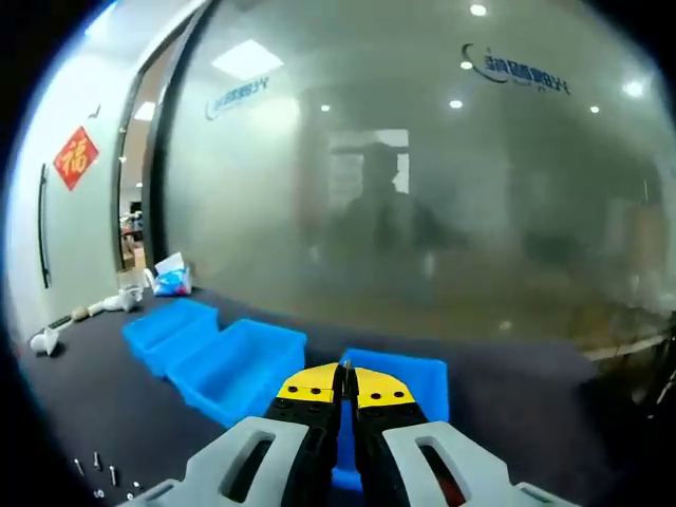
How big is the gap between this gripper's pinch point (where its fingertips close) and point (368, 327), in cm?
29.8

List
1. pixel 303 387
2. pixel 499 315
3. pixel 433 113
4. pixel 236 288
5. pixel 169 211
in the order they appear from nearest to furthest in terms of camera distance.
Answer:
pixel 303 387 → pixel 433 113 → pixel 499 315 → pixel 236 288 → pixel 169 211

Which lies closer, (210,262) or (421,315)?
(421,315)

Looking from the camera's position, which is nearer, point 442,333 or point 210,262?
point 442,333

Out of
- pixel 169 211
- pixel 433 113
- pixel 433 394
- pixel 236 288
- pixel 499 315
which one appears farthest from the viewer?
pixel 169 211

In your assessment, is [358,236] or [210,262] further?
[210,262]

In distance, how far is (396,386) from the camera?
0.083 m

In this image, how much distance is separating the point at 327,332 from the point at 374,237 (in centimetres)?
19.1

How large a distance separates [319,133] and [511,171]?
13.37 inches

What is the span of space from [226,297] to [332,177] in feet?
1.329

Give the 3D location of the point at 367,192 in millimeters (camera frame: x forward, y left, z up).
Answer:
(359, -31, 113)

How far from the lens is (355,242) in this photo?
15.20 inches

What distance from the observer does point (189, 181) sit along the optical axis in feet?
1.667

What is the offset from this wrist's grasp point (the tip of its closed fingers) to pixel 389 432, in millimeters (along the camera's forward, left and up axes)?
(-75, -1, 3)

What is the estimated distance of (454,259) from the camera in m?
0.335

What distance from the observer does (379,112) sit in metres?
0.317

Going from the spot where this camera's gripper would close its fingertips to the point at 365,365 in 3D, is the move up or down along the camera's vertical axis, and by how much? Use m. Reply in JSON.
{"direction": "down", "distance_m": 0.069}

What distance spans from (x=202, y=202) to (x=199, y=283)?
25.1 centimetres

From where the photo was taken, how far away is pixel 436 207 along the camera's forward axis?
1.075ft

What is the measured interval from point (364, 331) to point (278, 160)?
14.66 inches

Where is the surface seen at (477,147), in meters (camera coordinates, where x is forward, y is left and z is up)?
(0.280, -0.206, 0.181)

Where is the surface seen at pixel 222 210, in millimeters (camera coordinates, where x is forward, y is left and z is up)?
(478, 309, 123)

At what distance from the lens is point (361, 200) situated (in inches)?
14.37

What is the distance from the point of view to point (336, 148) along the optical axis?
35.7 cm

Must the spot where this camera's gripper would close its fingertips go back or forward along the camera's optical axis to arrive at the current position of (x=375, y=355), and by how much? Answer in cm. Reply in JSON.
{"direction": "forward", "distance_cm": 12.1}

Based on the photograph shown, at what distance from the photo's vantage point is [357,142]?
343 mm

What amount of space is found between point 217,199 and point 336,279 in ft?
1.198
